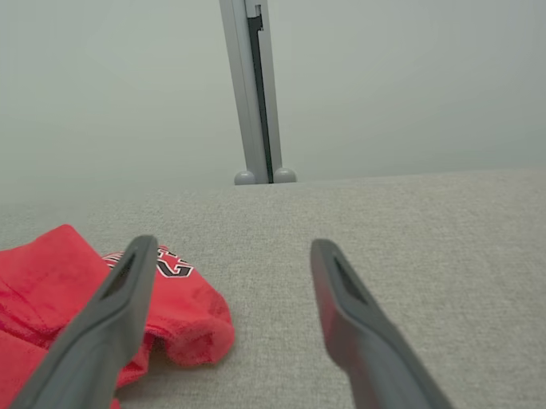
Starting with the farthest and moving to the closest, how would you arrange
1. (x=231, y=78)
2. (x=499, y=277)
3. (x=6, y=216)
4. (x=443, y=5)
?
(x=231, y=78), (x=443, y=5), (x=6, y=216), (x=499, y=277)

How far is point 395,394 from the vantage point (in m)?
0.064

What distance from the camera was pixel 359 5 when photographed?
1.866 ft

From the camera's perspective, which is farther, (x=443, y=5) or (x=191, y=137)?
(x=191, y=137)

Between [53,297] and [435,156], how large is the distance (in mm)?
620

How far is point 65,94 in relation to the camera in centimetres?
66.1

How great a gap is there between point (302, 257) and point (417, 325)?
0.299 ft

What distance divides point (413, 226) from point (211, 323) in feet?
0.595

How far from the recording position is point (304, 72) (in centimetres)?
62.0

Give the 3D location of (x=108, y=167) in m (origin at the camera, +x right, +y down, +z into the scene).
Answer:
(-0.313, -0.071, 0.725)

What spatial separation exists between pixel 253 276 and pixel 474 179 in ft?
0.781

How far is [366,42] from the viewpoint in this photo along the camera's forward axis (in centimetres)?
59.2

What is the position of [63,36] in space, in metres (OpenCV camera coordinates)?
(-0.339, -0.274, 0.614)

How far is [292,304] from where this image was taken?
239 mm

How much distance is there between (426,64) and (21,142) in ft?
2.360

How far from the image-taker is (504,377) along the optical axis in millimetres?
188

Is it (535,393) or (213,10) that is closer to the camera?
(535,393)

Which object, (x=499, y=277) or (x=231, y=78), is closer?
(x=499, y=277)

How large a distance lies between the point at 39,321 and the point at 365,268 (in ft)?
0.651

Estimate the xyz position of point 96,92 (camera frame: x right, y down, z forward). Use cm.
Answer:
(-30.3, -19.3, 65.7)

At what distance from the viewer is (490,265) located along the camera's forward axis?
26.0 cm

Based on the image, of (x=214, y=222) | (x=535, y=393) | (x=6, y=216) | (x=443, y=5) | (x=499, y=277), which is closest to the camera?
(x=535, y=393)

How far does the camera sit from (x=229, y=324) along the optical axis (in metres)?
0.215
